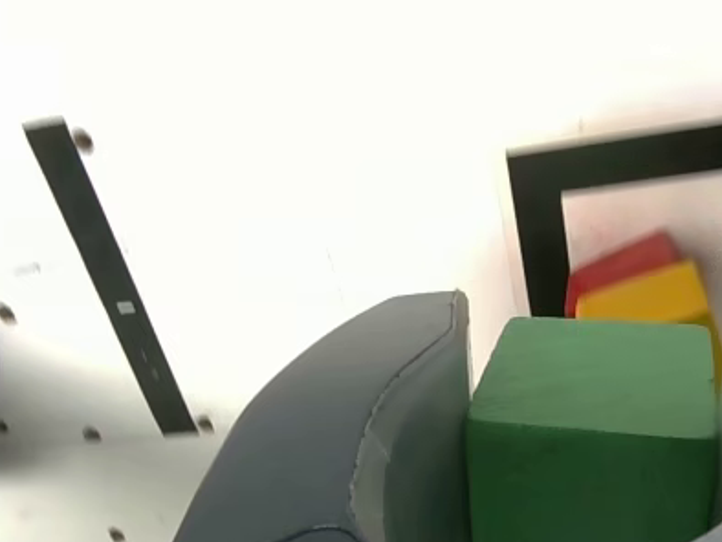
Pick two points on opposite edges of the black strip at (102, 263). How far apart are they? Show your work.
Physical size ≈ 14.8 cm
Edges: (42, 122), (176, 433)
Apparent size = √((176 - 42)² + (433 - 122)²) = 339 px
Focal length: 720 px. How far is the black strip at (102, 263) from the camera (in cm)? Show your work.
Distance from the camera = focal length · physical size / apparent size = 720 · 14.8 / 339 = 31.4 cm
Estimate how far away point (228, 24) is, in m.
0.255
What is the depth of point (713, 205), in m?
0.261
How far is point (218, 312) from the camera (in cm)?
31.3
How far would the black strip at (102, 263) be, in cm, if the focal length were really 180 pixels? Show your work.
Distance from the camera = focal length · physical size / apparent size = 180 · 14.8 / 339 = 7.9 cm
